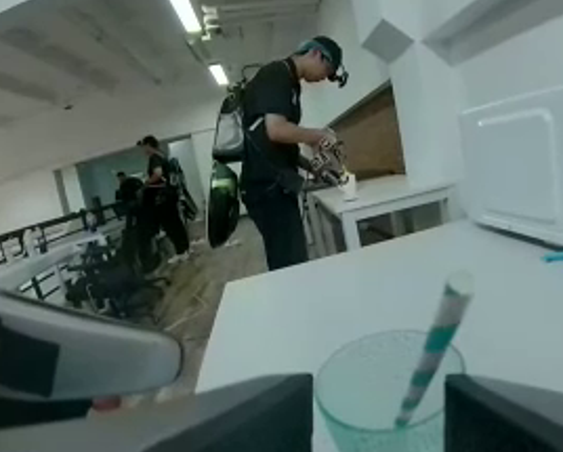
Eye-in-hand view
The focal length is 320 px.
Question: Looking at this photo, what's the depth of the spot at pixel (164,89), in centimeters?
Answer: 522.2

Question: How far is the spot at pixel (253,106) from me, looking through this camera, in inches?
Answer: 55.2

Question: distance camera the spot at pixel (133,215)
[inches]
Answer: 112.4

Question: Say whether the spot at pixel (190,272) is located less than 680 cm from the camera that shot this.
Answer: yes

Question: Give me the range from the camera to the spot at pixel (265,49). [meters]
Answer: 4.800

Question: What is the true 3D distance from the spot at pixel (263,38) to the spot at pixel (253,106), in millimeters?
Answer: 3786

